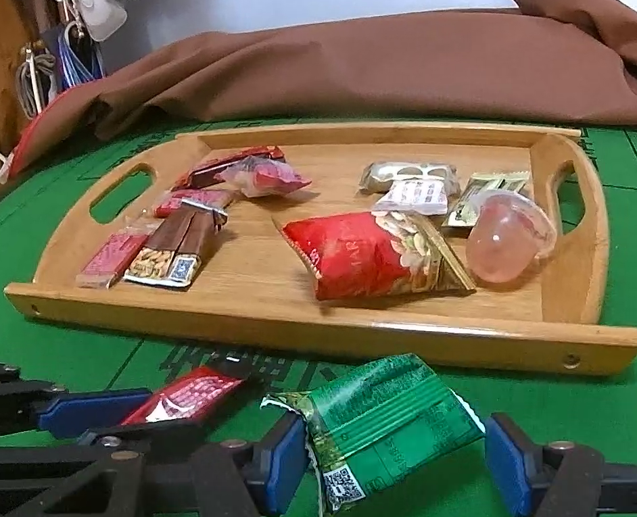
the brown cloth seen at (x=406, y=65) observed depth (centimeters) = 50
distance from camera to point (x=424, y=70) (centimeters) = 50
the red nut bag seen at (x=372, y=257) distance from the green snack packet seen at (x=385, y=430) (centimeters) = 11
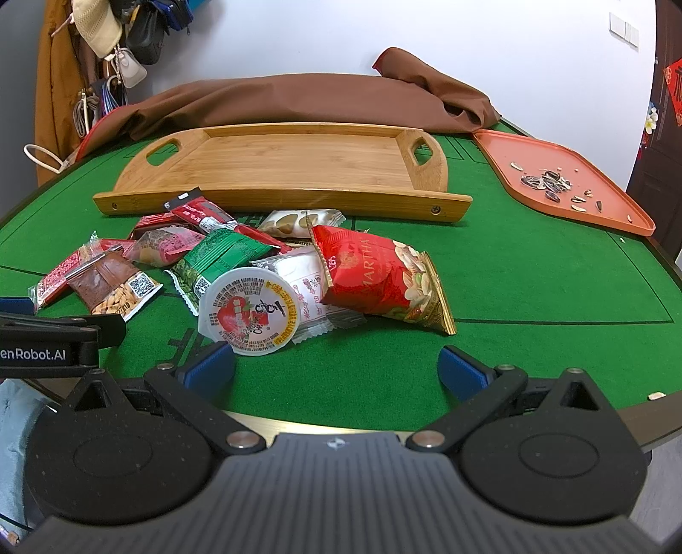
the jelly cup seen at (x=249, y=315) observed depth (centimeters) = 15
distance from camera to point (x=249, y=451) (centimeters) = 5
the jelly cup seen at (x=249, y=315) distance from point (x=209, y=321) (centimeters) = 2
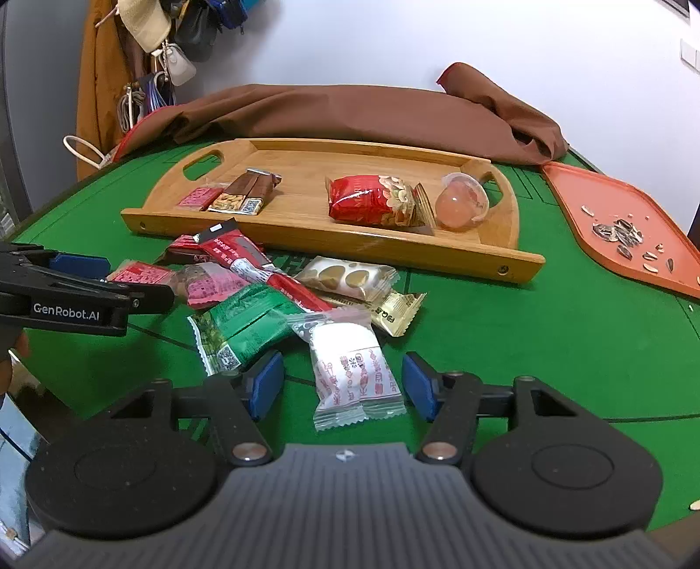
the white sweet packet seen at (x=352, y=372) observed depth (centimeters) = 14
distance from camera to the orange tray seen at (x=621, y=228) (centimeters) = 30
the orange tray seen at (x=621, y=228) distance from point (x=569, y=332) (centimeters) = 24
